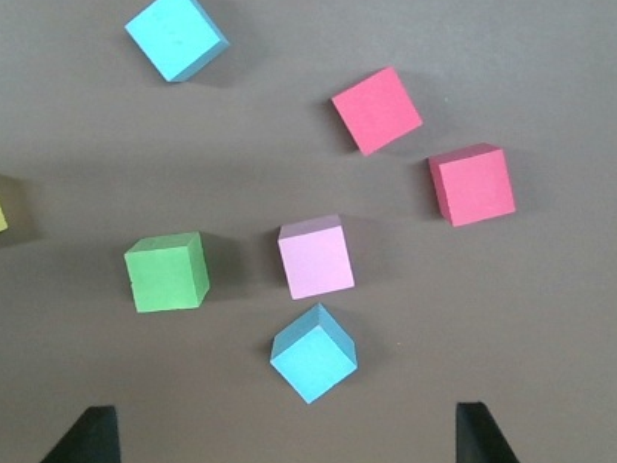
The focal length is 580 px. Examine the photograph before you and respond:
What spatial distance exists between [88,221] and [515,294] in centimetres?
44.8

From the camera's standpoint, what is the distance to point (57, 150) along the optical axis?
0.573 m

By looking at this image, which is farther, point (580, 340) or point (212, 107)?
point (580, 340)

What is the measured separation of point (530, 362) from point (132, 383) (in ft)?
1.409

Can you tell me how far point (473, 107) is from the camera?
0.557 m

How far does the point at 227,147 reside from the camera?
22.45 inches

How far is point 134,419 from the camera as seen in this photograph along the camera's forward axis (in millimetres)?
641

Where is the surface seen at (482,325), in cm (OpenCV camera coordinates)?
(18.6, 10.0, 61.0)

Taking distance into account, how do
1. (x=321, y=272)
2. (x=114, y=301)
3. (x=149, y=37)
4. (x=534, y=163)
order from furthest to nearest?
(x=114, y=301) → (x=534, y=163) → (x=321, y=272) → (x=149, y=37)

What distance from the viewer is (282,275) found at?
0.600m

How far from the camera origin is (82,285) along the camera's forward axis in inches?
23.86

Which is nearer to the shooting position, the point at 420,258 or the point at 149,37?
the point at 149,37

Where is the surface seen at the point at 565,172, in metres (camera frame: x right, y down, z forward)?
(0.261, -0.059, 0.570)

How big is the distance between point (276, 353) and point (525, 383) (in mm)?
277

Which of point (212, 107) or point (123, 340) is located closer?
point (212, 107)

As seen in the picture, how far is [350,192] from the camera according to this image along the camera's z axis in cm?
57.9

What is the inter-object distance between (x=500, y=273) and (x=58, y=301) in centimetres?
46.3

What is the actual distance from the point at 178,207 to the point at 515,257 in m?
0.350

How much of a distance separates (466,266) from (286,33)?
297 mm

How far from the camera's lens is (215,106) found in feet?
1.838

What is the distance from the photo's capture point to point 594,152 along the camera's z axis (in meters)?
0.564

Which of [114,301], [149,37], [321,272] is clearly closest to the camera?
[149,37]

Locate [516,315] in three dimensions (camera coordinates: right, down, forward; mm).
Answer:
(221, 89, 606)
